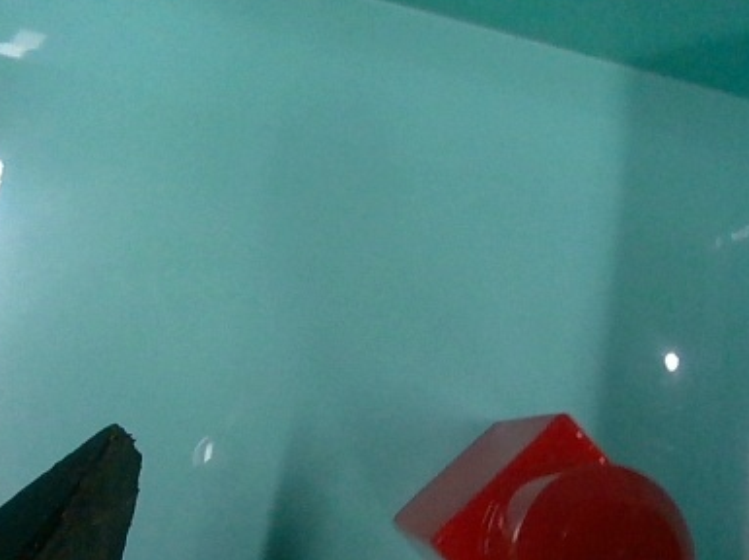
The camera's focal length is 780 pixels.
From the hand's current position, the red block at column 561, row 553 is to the right.
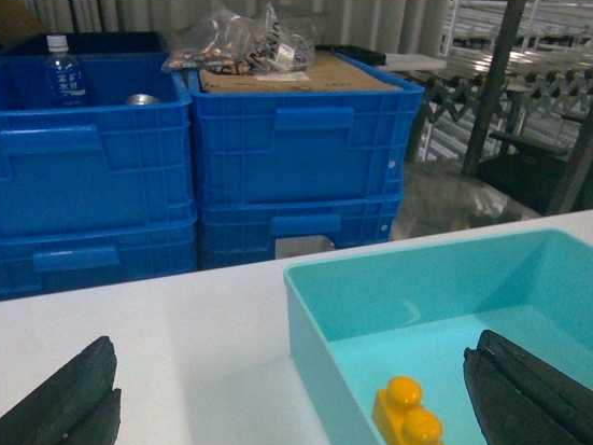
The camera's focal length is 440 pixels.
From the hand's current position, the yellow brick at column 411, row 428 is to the right.
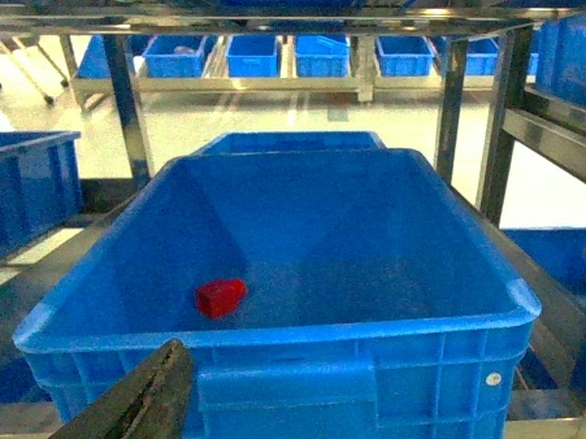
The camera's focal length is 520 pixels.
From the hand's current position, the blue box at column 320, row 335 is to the left.
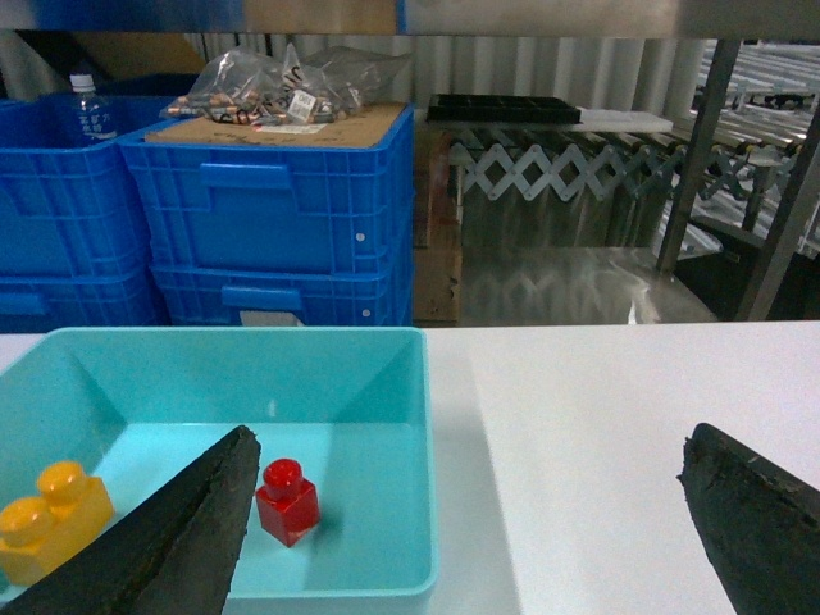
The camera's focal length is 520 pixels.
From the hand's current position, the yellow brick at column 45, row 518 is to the left.
